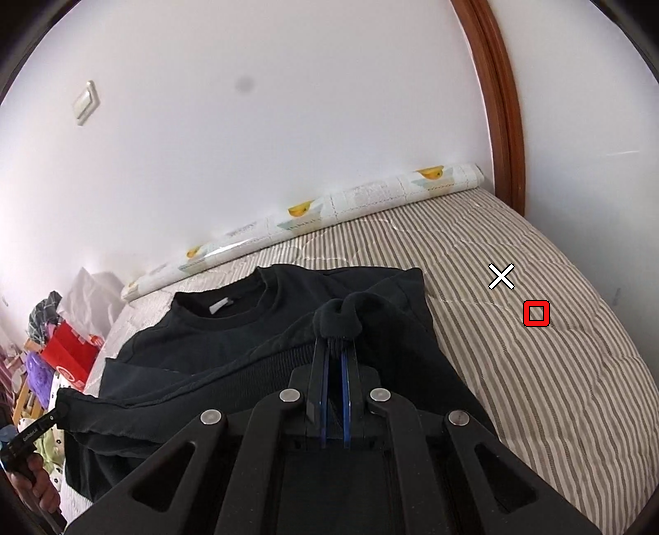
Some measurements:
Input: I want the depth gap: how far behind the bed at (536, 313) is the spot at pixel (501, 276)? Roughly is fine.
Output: 51 millimeters
